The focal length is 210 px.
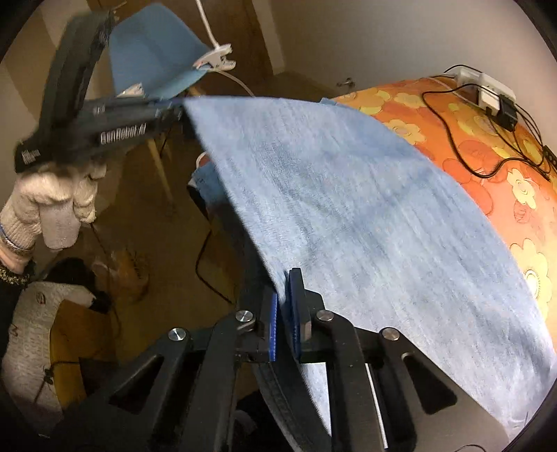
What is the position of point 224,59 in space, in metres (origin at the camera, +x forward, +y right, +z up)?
(0.434, -0.140, 0.424)

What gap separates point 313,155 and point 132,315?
802 mm

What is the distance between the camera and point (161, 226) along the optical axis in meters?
0.771

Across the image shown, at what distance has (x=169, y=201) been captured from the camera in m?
0.833

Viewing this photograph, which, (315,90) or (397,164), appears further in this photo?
(315,90)

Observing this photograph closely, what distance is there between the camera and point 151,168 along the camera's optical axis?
3.334 feet

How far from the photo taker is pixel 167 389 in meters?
0.042

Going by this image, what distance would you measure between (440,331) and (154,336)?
754mm

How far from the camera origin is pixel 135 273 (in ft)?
1.991

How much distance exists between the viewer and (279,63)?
116.3 centimetres

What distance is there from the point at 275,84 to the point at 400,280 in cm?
135.3

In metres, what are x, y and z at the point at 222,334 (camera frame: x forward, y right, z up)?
(0.067, -0.020, -0.039)

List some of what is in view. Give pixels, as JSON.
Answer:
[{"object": "blue chair", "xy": [157, 51]}, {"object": "orange flowered cloth", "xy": [495, 166]}]

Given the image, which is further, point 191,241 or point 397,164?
point 191,241

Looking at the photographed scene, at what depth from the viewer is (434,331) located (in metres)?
0.112

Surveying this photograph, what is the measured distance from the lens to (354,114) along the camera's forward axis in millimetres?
223

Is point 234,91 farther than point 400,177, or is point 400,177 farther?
point 234,91

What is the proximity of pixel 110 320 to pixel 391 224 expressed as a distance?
96.0cm
